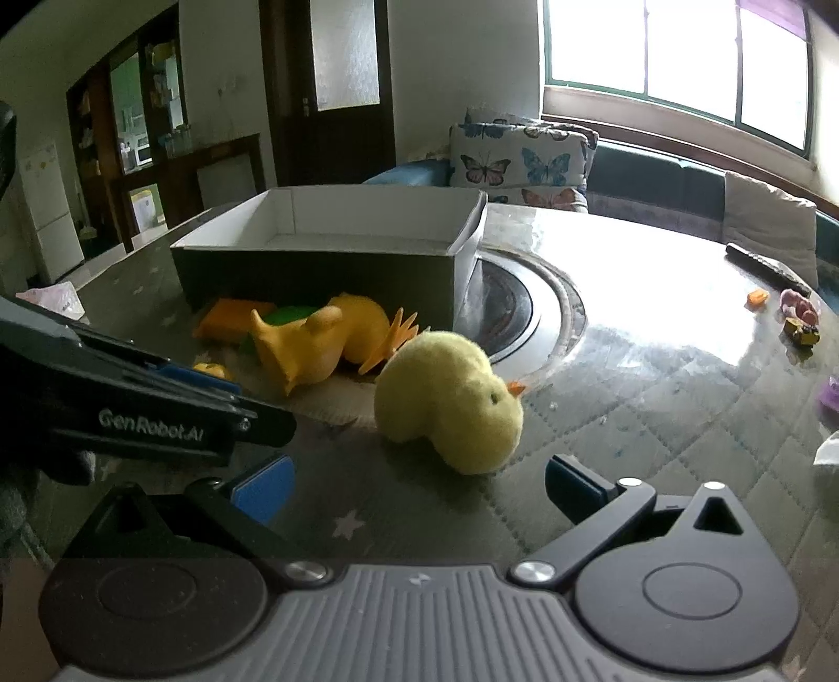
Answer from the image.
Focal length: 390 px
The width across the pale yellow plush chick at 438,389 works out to 78 millimetres.
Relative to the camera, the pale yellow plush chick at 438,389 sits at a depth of 190 millimetres.
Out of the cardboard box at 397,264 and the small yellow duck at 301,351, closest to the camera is the small yellow duck.
